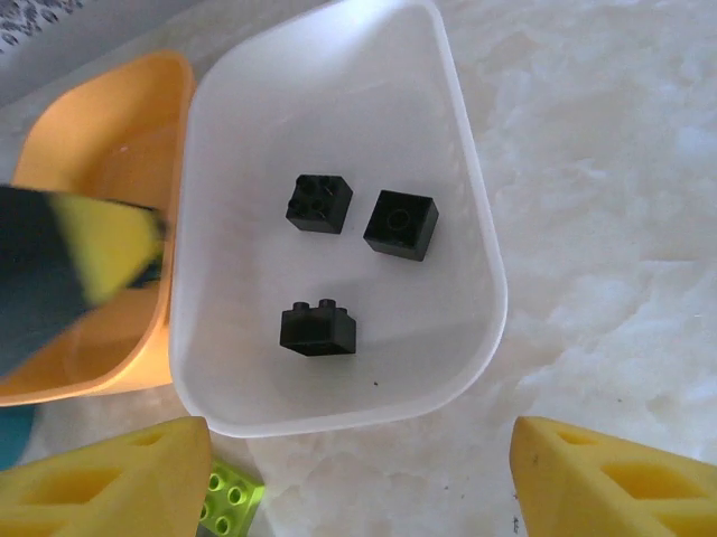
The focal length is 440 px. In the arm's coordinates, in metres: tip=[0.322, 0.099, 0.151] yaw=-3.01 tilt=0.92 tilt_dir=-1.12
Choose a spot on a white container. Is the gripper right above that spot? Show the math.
White container: at (336, 112)
Where the gripper would land: (469, 450)
Error right in the picture ~ -0.070 m
Error up in the picture ~ 0.227 m
Picture right, in the arm's axes = (cos(yaw), sin(yaw)) = (cos(-3.01), sin(-3.01)) = (-0.991, -0.131)
Picture up, in the arm's axes = (-sin(yaw), cos(yaw)) = (0.131, -0.991)
Move = error right * picture right + error up * picture up = -0.070 * (-0.991, -0.131) + 0.227 * (0.131, -0.991) = (0.099, -0.216) m
New position = tip + move = (0.322, 0.099) + (0.099, -0.216) = (0.421, -0.117) m
Length of the move = sqrt(0.099**2 + (-0.216)**2) = 0.238 m
Lined up (within 0.02 m)? 0.238 >= 0.02, so no
